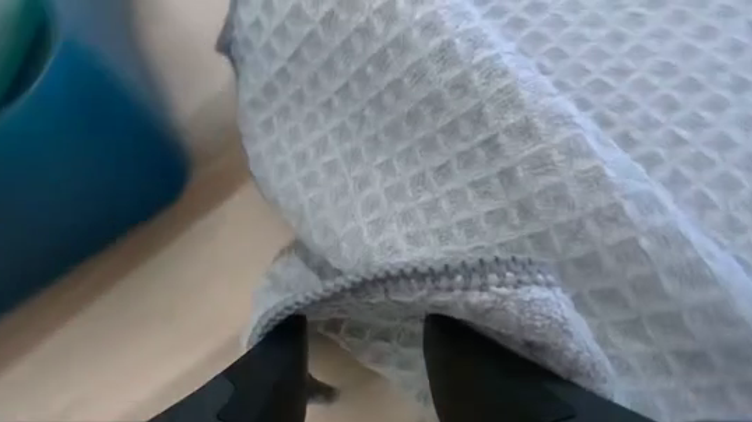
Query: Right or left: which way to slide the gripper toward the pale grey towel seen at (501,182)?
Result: right
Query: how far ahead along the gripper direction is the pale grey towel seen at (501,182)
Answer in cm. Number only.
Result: 0.6
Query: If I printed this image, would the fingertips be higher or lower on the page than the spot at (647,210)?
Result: lower
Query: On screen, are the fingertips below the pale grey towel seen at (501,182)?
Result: yes
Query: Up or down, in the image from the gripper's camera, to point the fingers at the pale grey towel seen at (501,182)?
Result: up
